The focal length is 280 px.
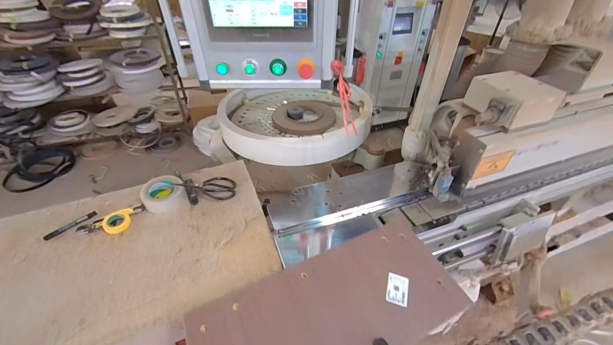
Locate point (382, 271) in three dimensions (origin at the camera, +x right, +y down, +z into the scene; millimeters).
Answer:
(168, 219, 609)

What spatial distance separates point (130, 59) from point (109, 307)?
2175mm

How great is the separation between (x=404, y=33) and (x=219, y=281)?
2.282 m

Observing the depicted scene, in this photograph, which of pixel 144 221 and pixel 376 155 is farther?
pixel 376 155

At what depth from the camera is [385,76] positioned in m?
2.372

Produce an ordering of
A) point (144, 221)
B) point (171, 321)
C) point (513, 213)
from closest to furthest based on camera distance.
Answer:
point (171, 321) → point (144, 221) → point (513, 213)

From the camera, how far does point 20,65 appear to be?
194.5 cm

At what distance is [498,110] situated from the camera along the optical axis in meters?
0.664

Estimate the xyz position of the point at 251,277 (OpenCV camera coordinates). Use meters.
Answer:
(-0.135, 0.257, 0.676)

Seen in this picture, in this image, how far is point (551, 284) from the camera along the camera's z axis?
163.3 centimetres

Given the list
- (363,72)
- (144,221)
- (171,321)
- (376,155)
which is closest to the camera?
(171,321)

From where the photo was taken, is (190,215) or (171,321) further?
(190,215)

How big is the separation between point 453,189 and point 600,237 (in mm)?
1734

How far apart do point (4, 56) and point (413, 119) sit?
2666mm

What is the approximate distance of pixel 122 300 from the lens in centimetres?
63.6

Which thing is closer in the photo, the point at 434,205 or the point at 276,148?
the point at 434,205

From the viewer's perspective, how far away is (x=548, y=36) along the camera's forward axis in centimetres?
77.8

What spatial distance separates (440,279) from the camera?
58.7 centimetres

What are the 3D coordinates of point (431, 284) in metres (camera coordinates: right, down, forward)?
(0.264, 0.238, 0.585)

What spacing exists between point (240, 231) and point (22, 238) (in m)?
0.606

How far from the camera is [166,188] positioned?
87.9cm

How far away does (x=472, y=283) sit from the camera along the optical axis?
1.043 meters

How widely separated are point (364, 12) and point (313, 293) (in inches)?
85.40
